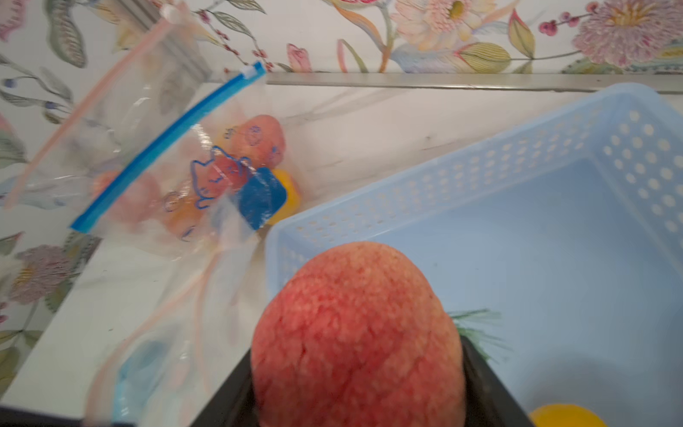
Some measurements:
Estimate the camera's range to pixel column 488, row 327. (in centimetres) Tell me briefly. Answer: The depth of pixel column 488, row 327 is 25 centimetres.
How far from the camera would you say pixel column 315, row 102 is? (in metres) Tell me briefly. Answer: Pixel column 315, row 102 has a depth from the camera of 0.46 metres.
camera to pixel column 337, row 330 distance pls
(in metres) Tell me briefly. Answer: The range from the camera to pixel column 337, row 330 is 0.07 metres.
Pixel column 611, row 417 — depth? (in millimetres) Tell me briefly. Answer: The range from the camera to pixel column 611, row 417 is 205 millimetres.
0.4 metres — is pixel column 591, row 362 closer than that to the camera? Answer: yes
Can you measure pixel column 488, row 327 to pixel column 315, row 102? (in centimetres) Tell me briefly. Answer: From pixel column 488, row 327 to pixel column 315, row 102 it is 37 centimetres.
